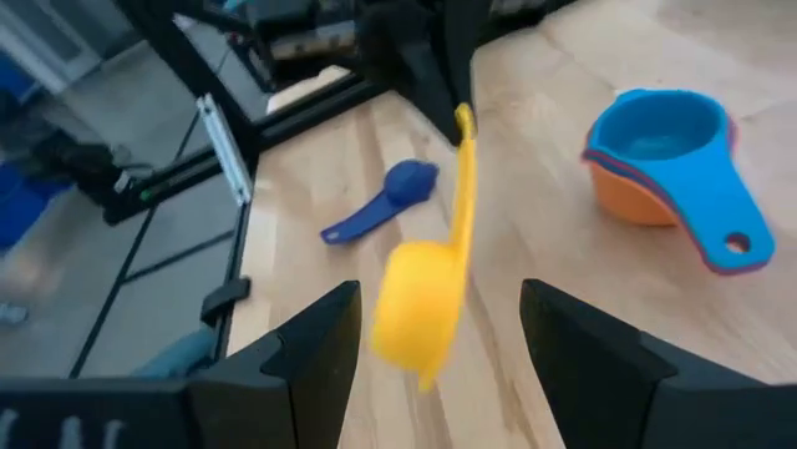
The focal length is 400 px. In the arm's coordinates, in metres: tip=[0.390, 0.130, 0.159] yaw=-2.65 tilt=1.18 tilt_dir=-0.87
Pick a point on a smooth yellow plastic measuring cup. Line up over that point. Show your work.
Smooth yellow plastic measuring cup: at (425, 343)
Going straight down, the gripper lands: below the image
Gap right in the image ≈ -0.024 m
Gap up in the image ≈ 0.014 m
Image right, in the arm's axes = (cos(yaw), sin(yaw)) = (cos(-2.65), sin(-2.65)) = (-0.882, -0.472)
Image up, in the arm's axes = (-sin(yaw), cos(yaw)) = (0.472, -0.882)
Move = gap right * image right + gap up * image up = -0.024 * (-0.882, -0.472) + 0.014 * (0.472, -0.882) = (0.028, -0.001) m
New position = tip + move = (0.390, 0.130) + (0.028, -0.001) = (0.418, 0.129) m
Distance to move = sqrt(0.028^2 + (-0.001)^2) = 0.028 m
Already lined up (within 0.02 m)? 0.028 >= 0.02, so no
